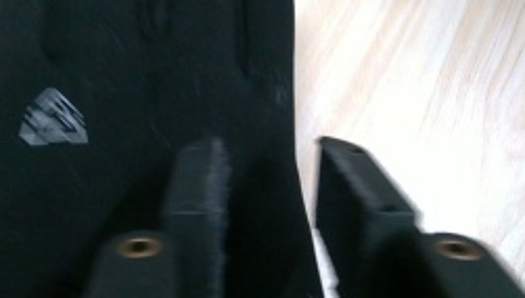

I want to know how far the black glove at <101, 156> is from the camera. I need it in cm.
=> 13.0
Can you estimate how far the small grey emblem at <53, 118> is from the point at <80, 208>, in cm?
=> 3.0
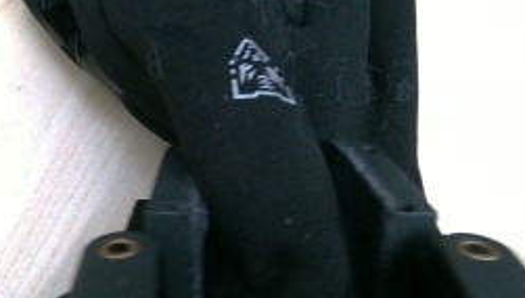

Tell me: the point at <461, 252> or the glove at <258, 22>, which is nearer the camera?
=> point at <461, 252>
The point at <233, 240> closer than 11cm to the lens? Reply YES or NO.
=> YES
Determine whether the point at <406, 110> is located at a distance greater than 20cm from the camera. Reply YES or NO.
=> NO
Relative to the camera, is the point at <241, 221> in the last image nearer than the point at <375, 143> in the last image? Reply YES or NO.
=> YES
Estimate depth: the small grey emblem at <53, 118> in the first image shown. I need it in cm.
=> 13.1
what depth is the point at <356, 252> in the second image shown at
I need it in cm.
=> 8.4
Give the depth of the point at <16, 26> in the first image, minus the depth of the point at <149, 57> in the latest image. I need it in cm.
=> 5.1
